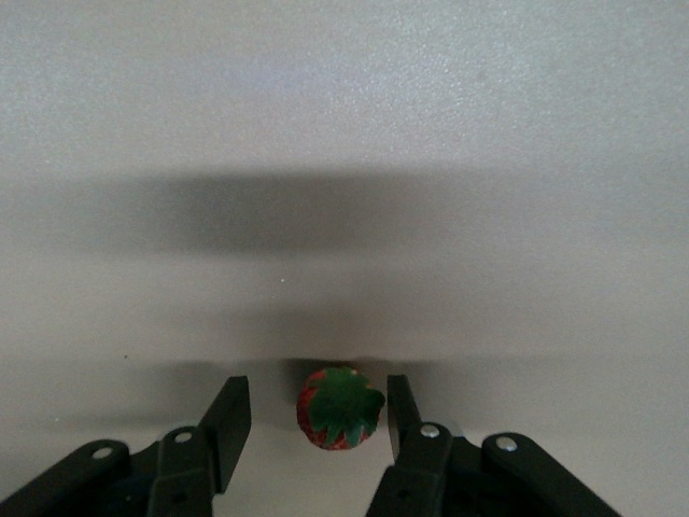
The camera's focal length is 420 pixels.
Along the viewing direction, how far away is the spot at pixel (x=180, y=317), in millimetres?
That's 163 millimetres.
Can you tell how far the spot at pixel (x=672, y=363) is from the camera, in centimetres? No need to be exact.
Around 16 centimetres.
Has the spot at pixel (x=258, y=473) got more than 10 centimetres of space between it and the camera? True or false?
true
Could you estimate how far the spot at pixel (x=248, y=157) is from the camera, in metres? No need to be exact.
Maybe 0.15 metres.
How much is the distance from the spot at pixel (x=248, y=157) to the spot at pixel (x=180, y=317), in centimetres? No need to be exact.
About 7 centimetres, straight-line.
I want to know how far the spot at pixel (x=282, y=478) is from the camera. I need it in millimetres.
It's roughly 181 millimetres from the lens.
